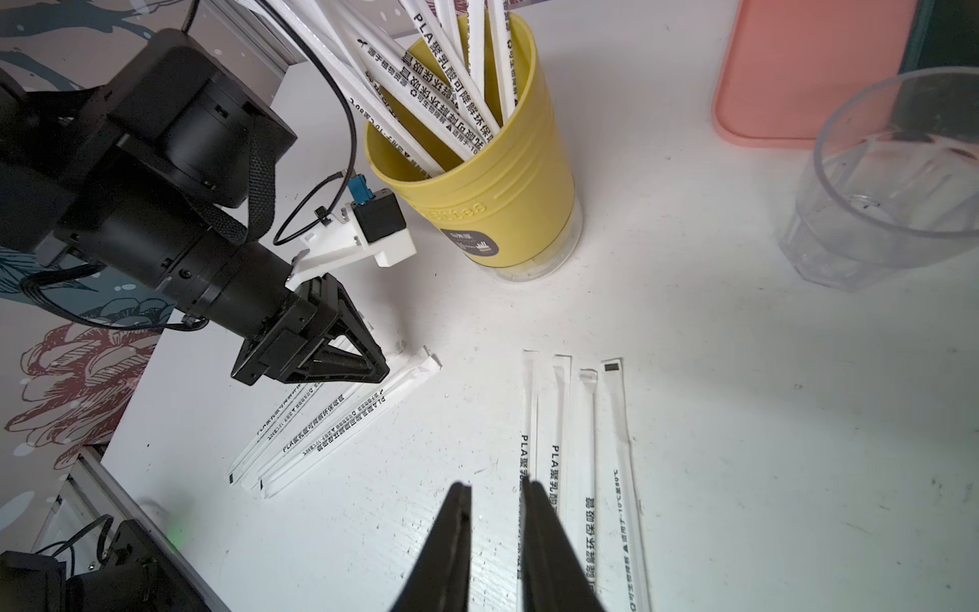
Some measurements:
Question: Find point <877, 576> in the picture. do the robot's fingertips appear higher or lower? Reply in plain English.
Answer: In the picture, the robot's fingertips appear higher than point <877, 576>.

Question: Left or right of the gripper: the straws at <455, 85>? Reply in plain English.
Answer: To grasp the straws at <455, 85>, the jaws have to slide left.

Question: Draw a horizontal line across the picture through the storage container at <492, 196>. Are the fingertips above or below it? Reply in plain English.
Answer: In the picture, the fingertips are below the storage container at <492, 196>.

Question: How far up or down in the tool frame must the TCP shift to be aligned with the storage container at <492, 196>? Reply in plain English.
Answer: The up/down offset of the storage container at <492, 196> from the tool axis, in gripper coordinates, is 0.050m up.

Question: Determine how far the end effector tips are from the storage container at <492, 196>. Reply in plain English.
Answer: The distance separating the storage container at <492, 196> from the fingertips is 0.151m.

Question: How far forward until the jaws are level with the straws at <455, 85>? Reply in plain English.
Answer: Looking down the gripper's axis, the fingertips are behind the straws at <455, 85> by 0.194m.

